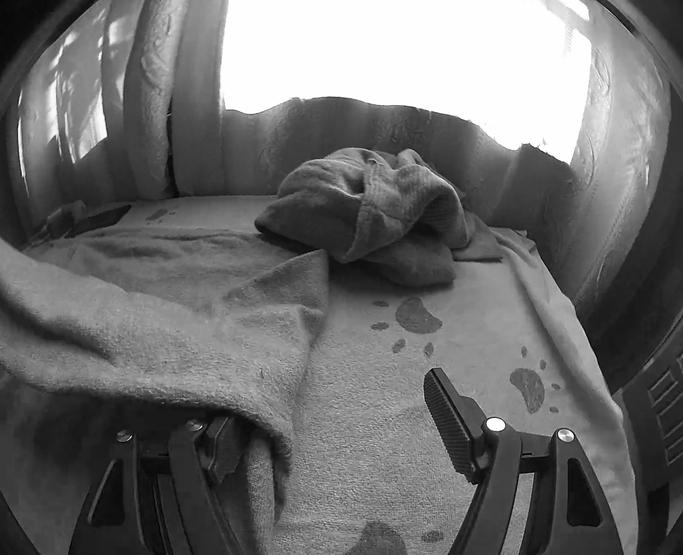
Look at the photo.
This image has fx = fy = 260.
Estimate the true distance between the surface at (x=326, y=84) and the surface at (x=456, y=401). Approximately 39.1 centimetres.
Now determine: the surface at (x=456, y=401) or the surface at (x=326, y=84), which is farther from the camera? The farther one is the surface at (x=326, y=84).
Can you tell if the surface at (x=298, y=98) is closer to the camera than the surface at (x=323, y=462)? No.
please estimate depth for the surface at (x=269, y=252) The camera is 25.4 centimetres from the surface at (x=269, y=252).
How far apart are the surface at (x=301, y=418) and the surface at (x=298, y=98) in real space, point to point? approx 38.5 centimetres
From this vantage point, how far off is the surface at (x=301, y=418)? 14.6 centimetres.
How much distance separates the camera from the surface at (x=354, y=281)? Depth: 24.1 centimetres.
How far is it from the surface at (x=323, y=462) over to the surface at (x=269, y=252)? ~19.9 centimetres
